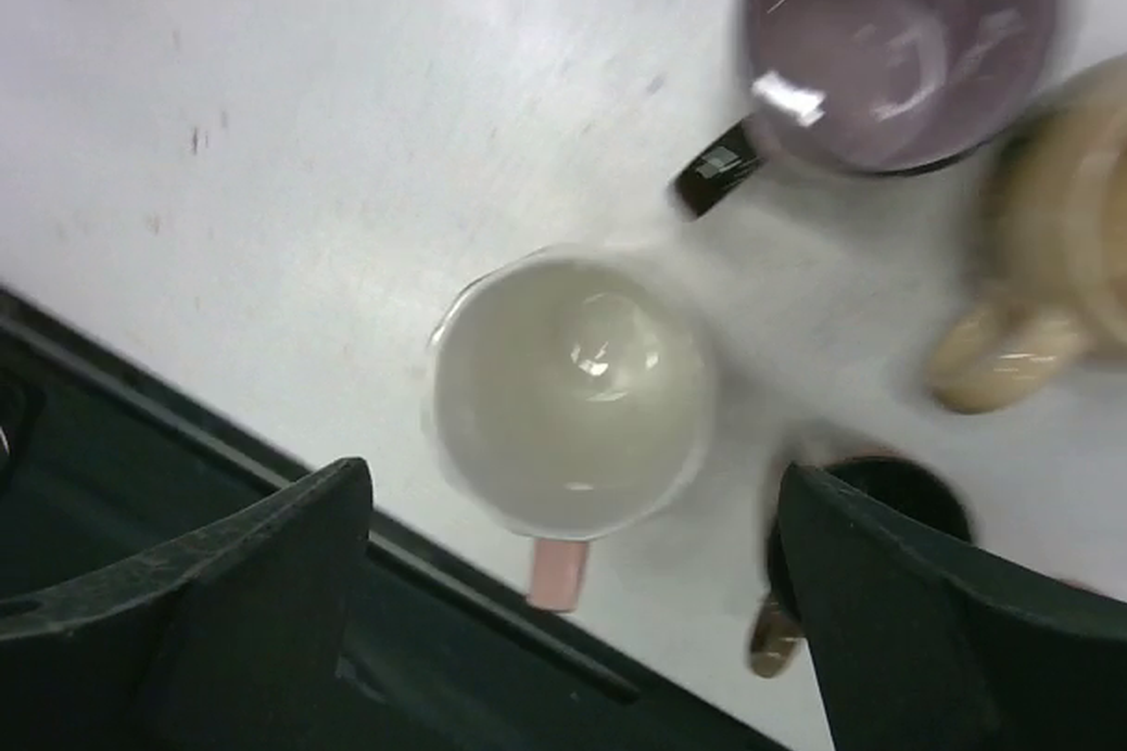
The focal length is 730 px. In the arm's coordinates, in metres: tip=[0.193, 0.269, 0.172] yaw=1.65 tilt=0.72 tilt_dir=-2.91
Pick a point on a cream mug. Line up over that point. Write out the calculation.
Cream mug: at (1089, 191)
Where the gripper would land: (631, 365)
Offset right in the picture ≈ 0.131 m
Offset up in the picture ≈ 0.064 m
Picture right, in the arm's axes = (cos(yaw), sin(yaw)) = (cos(1.65), sin(1.65)) = (-0.079, 0.997)
Picture up, in the arm's axes = (-sin(yaw), cos(yaw)) = (-0.997, -0.079)
Move = offset right * picture right + offset up * picture up = 0.131 * (-0.079, 0.997) + 0.064 * (-0.997, -0.079) = (-0.074, 0.126) m
Target = tip + move = (0.193, 0.269) + (-0.074, 0.126) = (0.119, 0.395) m
Distance to move = sqrt((-0.074)^2 + 0.126^2) = 0.146 m
Lined up to begin with (within 0.02 m)? 0.146 >= 0.02, so no
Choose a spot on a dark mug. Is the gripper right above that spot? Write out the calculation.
Dark mug: at (892, 52)
Where the gripper would land: (631, 365)
Offset right in the picture ≈ 0.098 m
Offset up in the picture ≈ 0.124 m
Picture right, in the arm's axes = (cos(yaw), sin(yaw)) = (cos(1.65), sin(1.65)) = (-0.079, 0.997)
Picture up, in the arm's axes = (-sin(yaw), cos(yaw)) = (-0.997, -0.079)
Move = offset right * picture right + offset up * picture up = 0.098 * (-0.079, 0.997) + 0.124 * (-0.997, -0.079) = (-0.131, 0.088) m
Target = tip + move = (0.193, 0.269) + (-0.131, 0.088) = (0.062, 0.357) m
Distance to move = sqrt((-0.131)^2 + 0.088^2) = 0.158 m
Lined up (within 0.02 m)? 0.158 >= 0.02, so no
